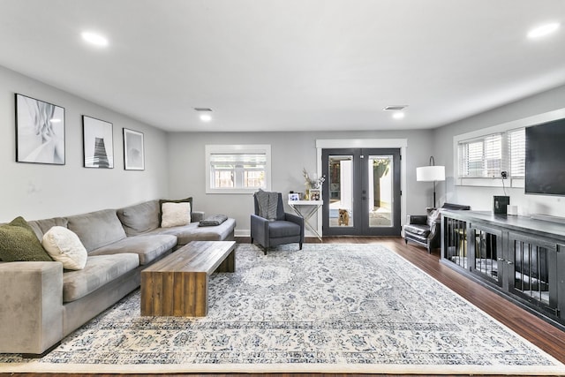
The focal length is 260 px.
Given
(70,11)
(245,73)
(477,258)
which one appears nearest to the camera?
(70,11)

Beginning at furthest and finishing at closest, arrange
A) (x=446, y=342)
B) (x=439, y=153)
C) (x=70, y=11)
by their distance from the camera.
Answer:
(x=439, y=153)
(x=446, y=342)
(x=70, y=11)

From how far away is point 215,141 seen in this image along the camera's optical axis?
5.73m

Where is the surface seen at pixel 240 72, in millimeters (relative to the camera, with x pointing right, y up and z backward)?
(-419, 1154, -2598)

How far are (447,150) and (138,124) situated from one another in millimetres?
5866

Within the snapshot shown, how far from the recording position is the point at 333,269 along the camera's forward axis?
3.53 m

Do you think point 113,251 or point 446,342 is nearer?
point 446,342

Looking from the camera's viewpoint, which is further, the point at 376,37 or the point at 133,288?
the point at 133,288

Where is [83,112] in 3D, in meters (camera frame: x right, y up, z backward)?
(-2.63, 1.00, -3.43)

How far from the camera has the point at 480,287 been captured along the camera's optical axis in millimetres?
2998

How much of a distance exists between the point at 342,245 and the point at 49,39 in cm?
468

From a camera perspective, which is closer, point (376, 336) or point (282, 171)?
point (376, 336)

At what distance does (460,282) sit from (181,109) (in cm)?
444

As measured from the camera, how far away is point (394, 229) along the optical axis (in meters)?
5.71

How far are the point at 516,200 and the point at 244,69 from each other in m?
3.93

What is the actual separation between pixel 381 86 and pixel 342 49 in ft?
3.57

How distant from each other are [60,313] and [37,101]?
2.26 metres

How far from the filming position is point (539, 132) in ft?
9.74

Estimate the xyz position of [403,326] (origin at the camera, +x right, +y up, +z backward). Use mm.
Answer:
(1009, -1144, -2162)

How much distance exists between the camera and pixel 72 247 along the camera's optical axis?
88.4 inches

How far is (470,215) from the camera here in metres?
3.32

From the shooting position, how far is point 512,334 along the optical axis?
2059mm

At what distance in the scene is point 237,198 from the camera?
18.9 ft
